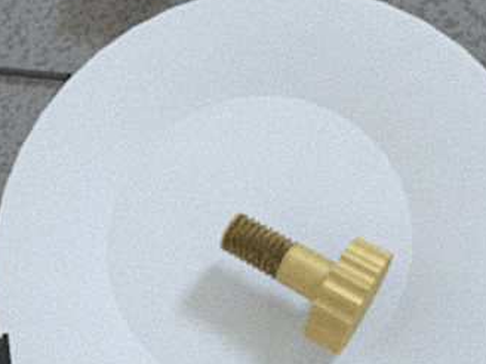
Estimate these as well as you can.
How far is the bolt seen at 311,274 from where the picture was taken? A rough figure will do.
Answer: 0.21 m
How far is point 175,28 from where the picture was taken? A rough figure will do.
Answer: 0.27 m
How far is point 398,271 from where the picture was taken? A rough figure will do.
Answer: 0.23 m
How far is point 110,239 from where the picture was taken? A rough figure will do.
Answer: 0.25 m
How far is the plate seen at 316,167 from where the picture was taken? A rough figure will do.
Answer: 0.25 m
